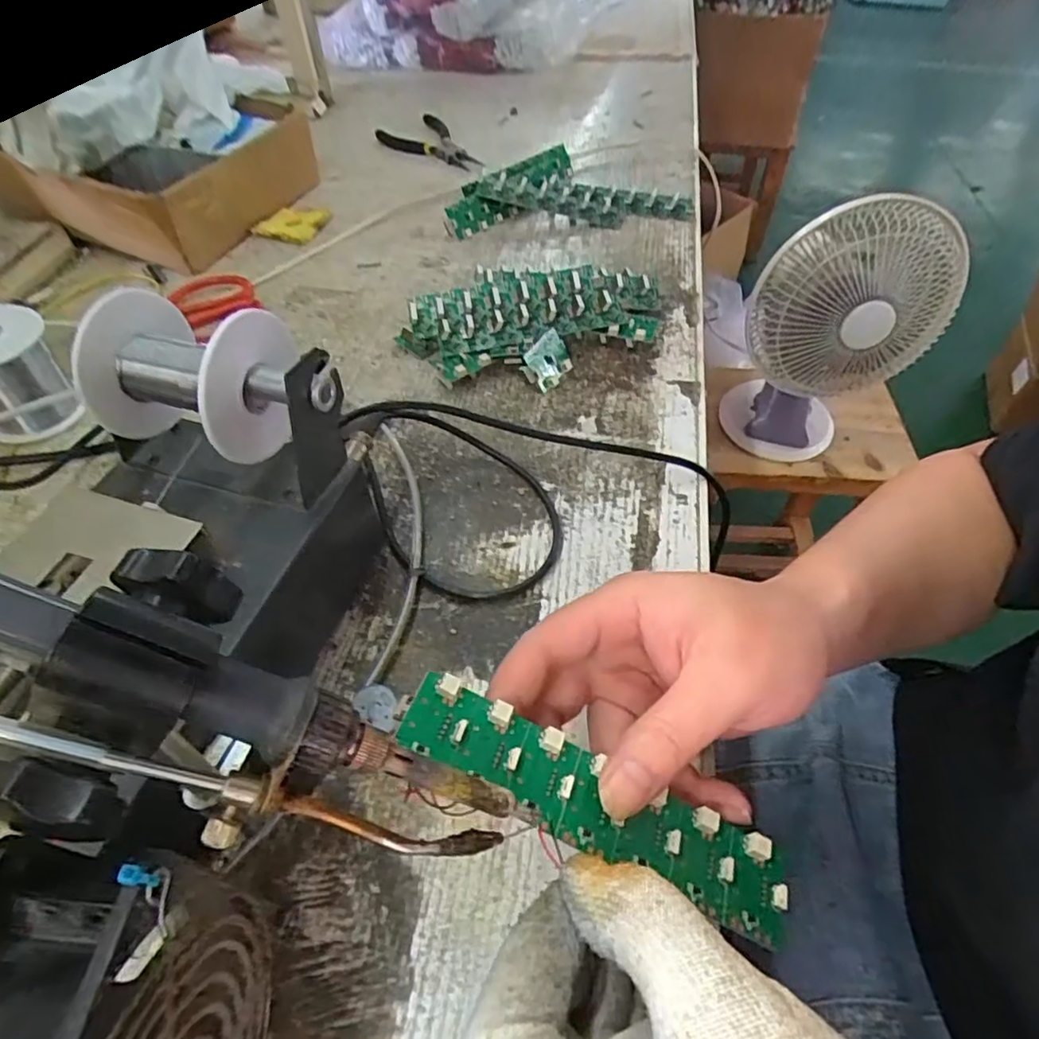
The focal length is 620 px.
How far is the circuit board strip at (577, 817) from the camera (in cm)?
20.4
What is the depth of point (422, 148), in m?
0.68
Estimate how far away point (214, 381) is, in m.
0.25
